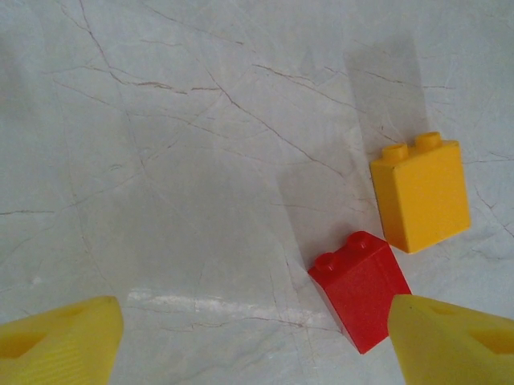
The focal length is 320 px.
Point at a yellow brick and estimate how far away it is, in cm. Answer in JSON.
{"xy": [418, 180], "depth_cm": 12.0}
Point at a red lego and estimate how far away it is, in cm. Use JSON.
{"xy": [359, 277], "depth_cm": 12.1}
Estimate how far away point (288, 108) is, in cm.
11.9
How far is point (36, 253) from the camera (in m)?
0.106
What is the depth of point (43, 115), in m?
0.100
